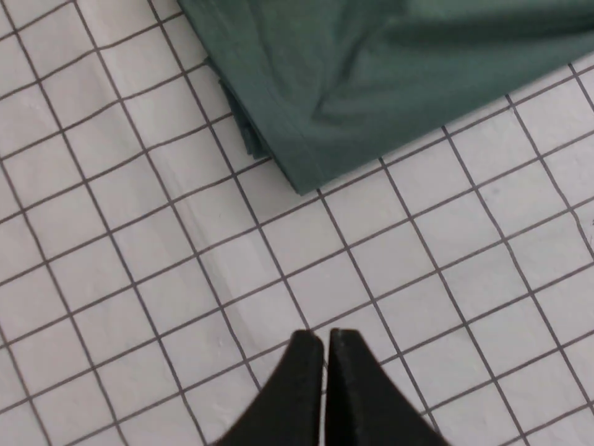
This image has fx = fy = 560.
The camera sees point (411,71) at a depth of 15in.
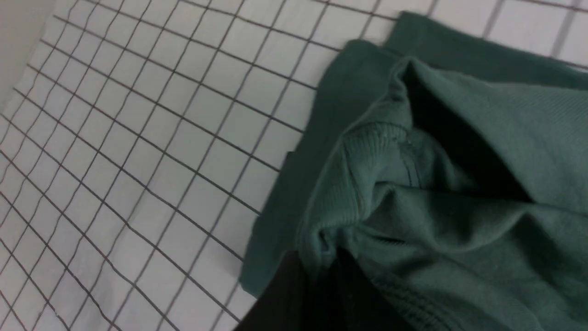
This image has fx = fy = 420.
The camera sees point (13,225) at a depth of 18in.
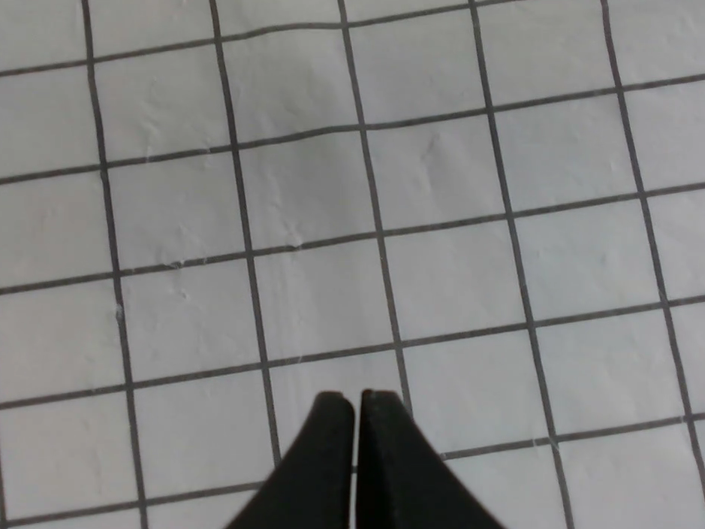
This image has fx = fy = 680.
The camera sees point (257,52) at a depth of 10in.
